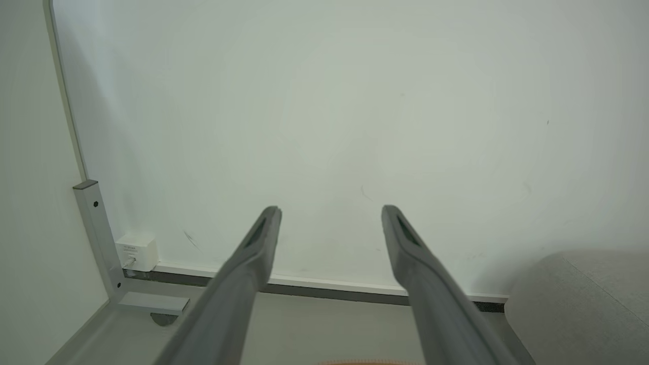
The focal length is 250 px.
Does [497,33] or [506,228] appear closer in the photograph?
[497,33]

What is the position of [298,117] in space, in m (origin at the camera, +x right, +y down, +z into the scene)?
(-0.061, -0.175, 0.568)

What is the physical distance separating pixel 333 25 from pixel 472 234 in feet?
2.070

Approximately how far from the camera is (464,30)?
493 millimetres

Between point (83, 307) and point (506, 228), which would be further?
point (506, 228)

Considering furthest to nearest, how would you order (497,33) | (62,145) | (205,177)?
(205,177) → (497,33) → (62,145)

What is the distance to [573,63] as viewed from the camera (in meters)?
0.508

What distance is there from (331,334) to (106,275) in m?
0.567

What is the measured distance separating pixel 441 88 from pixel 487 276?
0.571 m

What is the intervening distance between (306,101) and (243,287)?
1.759ft

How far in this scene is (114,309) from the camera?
0.595 meters

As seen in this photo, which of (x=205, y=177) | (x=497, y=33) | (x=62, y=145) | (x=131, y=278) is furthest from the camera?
(x=131, y=278)

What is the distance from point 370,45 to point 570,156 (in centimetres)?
56.3

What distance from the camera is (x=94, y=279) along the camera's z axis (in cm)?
53.3

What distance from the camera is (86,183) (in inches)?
19.15

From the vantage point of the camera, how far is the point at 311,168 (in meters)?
0.615

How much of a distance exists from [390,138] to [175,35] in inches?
20.36

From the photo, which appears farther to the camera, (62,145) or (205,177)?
(205,177)

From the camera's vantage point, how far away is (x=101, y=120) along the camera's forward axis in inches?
22.64

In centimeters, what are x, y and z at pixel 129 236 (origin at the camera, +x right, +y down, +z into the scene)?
(-55.5, 12.1, 68.6)

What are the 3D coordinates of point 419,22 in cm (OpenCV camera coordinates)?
(19.2, -34.8, 49.1)

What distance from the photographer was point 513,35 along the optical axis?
1.618 feet

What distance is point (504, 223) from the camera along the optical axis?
66.5 cm
